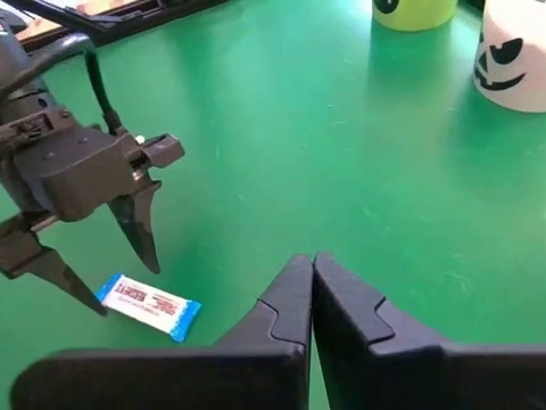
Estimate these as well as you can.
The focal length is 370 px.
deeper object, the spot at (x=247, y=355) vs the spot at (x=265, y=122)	The spot at (x=265, y=122).
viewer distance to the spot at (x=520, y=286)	0.284 meters.
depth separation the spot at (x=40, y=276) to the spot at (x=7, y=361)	0.068 meters.
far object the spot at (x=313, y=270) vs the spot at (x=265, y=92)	The spot at (x=265, y=92).
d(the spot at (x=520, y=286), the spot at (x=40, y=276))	0.348 meters.
